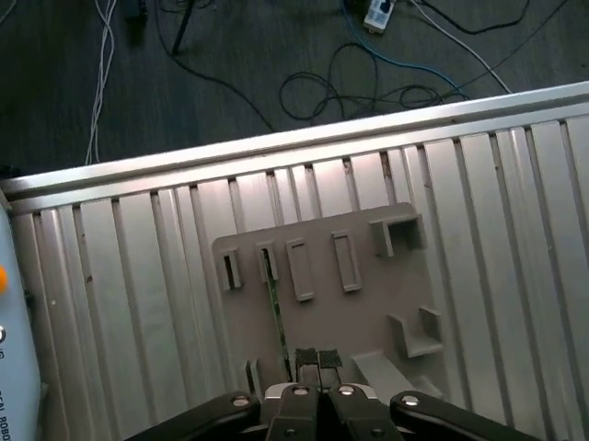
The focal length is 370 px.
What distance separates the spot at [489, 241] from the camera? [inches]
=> 14.9
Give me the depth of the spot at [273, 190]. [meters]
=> 0.379
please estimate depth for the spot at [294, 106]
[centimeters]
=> 121.9
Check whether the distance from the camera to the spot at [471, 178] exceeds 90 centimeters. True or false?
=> false
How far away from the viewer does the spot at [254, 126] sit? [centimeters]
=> 120.8
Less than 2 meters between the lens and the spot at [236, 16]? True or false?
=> true
